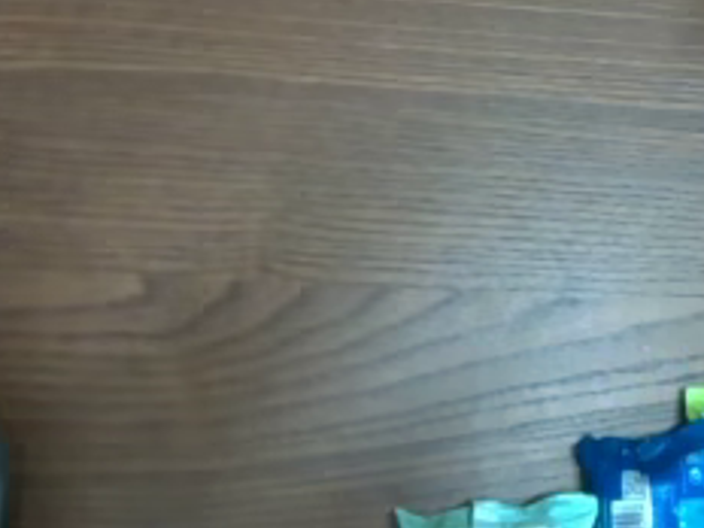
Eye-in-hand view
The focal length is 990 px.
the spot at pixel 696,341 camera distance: 43.5 centimeters
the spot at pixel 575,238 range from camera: 44.4 centimeters
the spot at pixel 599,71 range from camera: 45.5 centimeters
